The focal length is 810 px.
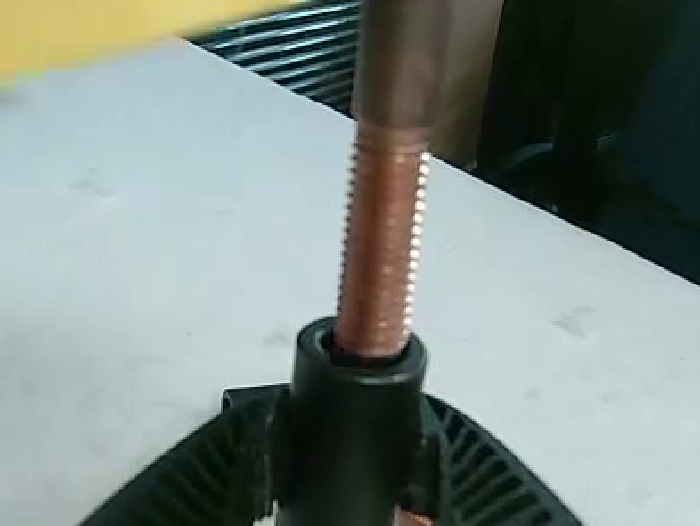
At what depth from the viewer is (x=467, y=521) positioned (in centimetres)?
10.0

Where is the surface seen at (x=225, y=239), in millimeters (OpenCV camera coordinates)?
(-61, -11, 395)

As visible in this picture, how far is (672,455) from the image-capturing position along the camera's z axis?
31.8 cm

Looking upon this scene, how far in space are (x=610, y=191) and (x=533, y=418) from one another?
196mm

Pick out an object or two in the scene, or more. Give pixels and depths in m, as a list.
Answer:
- short black cylindrical sleeve (350, 485): 0.119 m

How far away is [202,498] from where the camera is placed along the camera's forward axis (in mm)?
104

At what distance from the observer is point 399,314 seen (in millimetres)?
114

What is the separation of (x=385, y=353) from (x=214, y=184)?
1.111 ft

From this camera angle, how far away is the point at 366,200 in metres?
0.107

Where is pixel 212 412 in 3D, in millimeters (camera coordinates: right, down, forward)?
(-50, 55, 296)

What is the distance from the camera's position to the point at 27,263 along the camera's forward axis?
353mm

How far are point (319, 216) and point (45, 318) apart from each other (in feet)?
0.516

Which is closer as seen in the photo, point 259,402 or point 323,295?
point 259,402

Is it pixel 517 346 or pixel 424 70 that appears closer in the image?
pixel 424 70

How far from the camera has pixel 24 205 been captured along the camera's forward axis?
1.284 feet

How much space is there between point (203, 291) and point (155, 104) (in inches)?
7.92

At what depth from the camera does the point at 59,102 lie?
0.493 meters

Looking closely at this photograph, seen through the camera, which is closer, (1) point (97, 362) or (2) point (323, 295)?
(1) point (97, 362)
